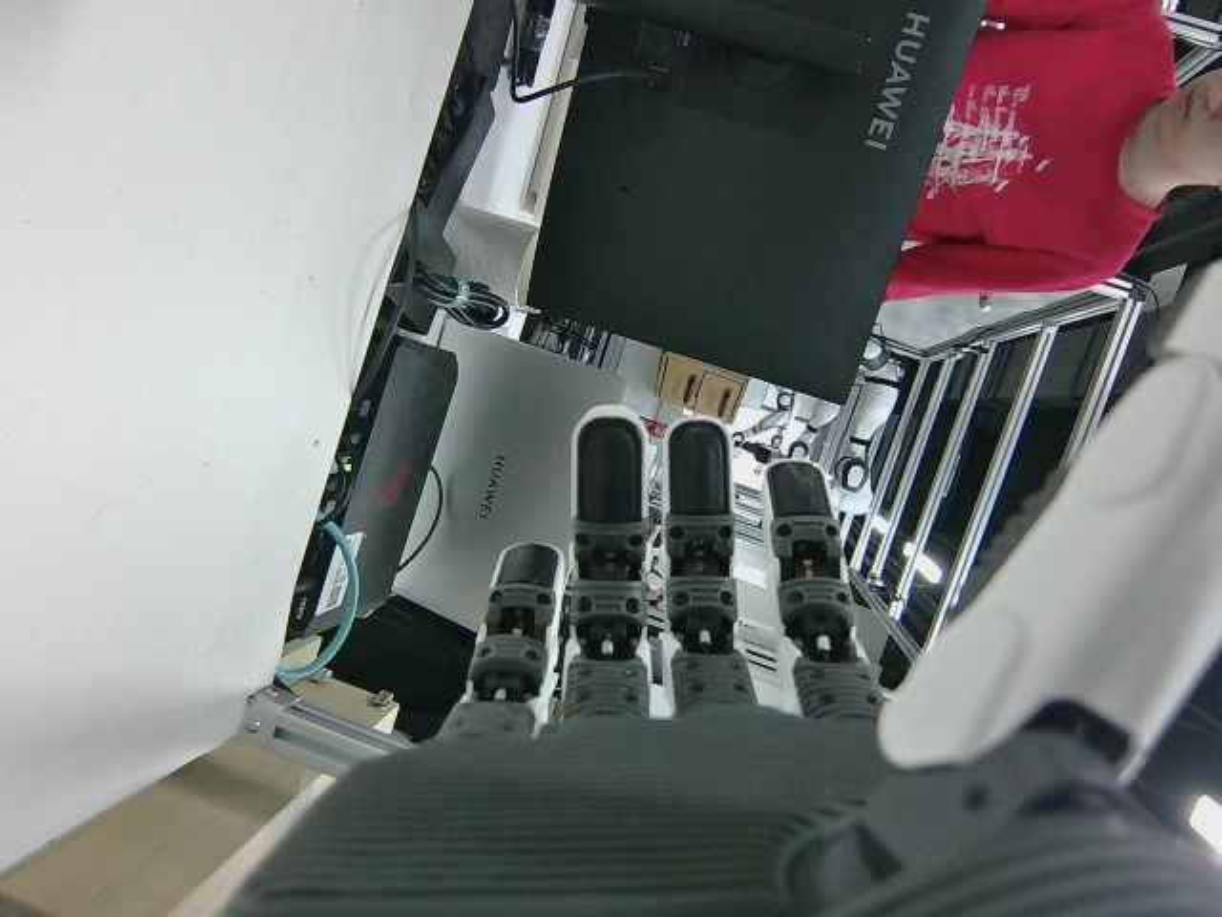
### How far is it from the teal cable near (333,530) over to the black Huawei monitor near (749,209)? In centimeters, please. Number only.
44.1

